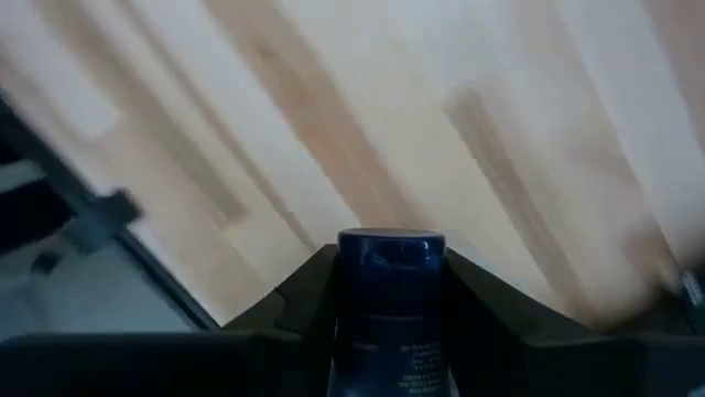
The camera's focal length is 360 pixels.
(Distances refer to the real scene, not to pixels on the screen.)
Tell me how far it is between the spot at pixel (617, 173) and the spot at pixel (505, 133).
Answer: 8.5 centimeters
Please tell me the depth of the spot at pixel (505, 133) as seen from the camera.
Answer: 23.7 centimeters
Can you estimate how far the spot at pixel (594, 19) is from the spot at pixel (174, 27)?
Answer: 26.1 centimeters
What distance is the spot at pixel (106, 172) from the camera at?
Answer: 25.0 centimeters
